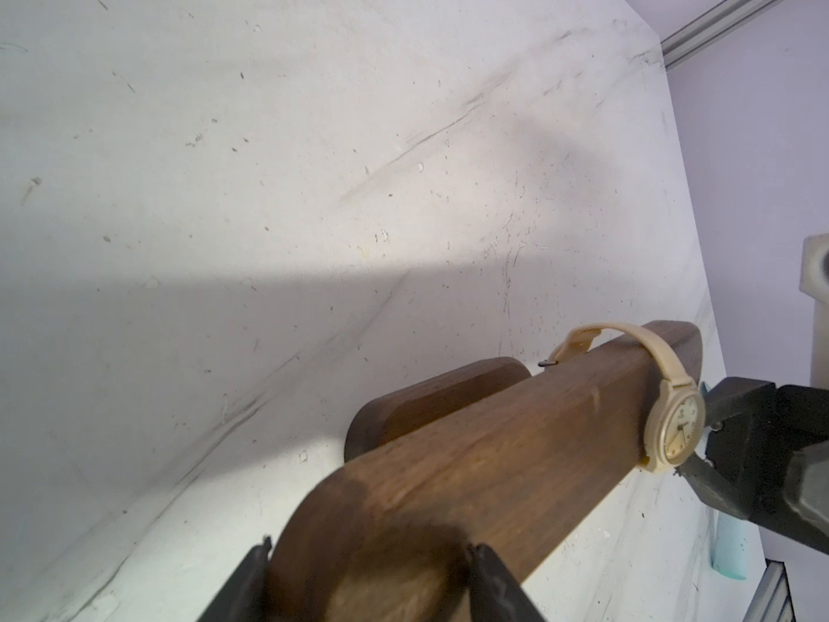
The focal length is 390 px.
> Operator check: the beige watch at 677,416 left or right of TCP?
right
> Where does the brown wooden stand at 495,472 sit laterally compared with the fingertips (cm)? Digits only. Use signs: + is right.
3.0
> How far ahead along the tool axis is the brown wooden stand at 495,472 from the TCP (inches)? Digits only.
0.5
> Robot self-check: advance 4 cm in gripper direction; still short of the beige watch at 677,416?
yes
